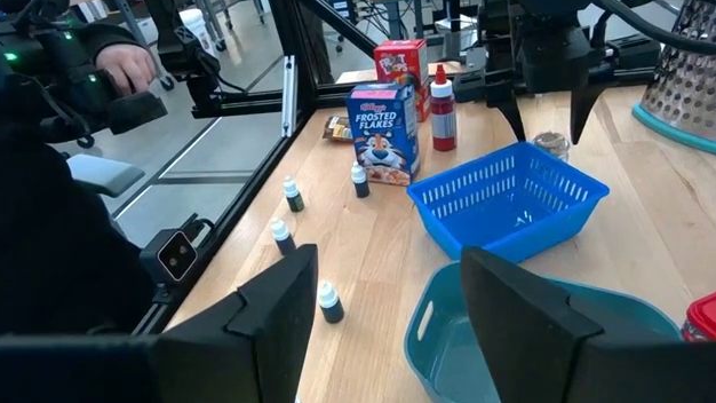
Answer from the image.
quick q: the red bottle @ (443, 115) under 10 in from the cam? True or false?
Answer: false
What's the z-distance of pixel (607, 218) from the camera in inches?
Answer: Looks like 14.9 in.
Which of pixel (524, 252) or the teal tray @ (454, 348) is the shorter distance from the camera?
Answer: the teal tray @ (454, 348)
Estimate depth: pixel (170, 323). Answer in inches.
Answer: 15.1 in from the camera.
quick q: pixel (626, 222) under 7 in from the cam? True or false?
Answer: false
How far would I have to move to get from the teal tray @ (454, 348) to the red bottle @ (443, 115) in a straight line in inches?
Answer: About 12.1 in.
